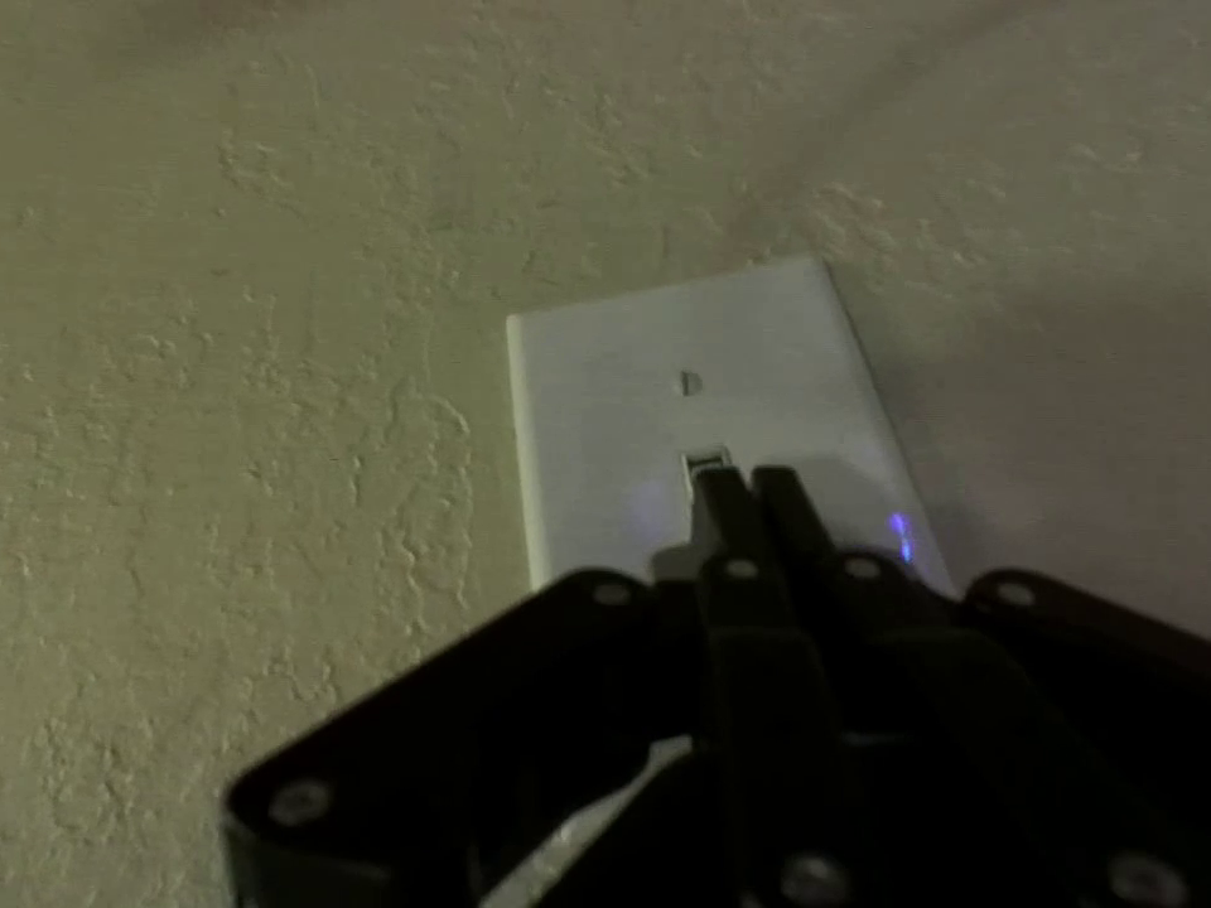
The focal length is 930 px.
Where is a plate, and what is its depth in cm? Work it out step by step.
Location: (607, 405)
Edge pixels: (518, 460), (890, 421)
Size in the image = √((890 - 518)² + (460 - 421)²) = 374 px
Physical size ≈ 8.2 cm
Depth = focal length × physical size / size in the image = 930 × 8.2 / 374 = 20.4 cm
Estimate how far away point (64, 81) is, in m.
0.34
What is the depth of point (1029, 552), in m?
0.18
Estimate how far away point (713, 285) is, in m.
0.23
